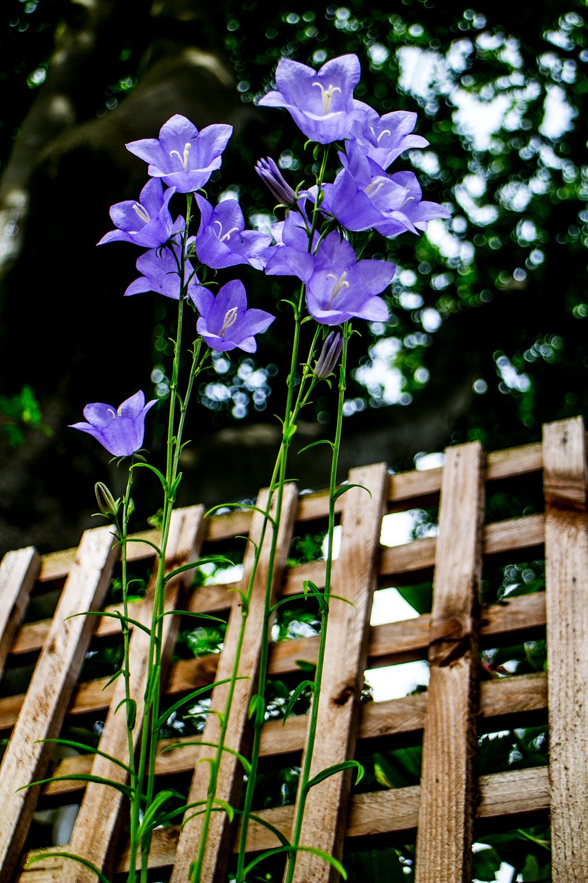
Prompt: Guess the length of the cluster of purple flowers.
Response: 322 millimetres

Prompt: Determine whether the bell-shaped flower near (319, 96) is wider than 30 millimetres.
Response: yep

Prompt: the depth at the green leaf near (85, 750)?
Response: 839 millimetres

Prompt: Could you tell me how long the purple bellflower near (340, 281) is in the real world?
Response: 83 millimetres

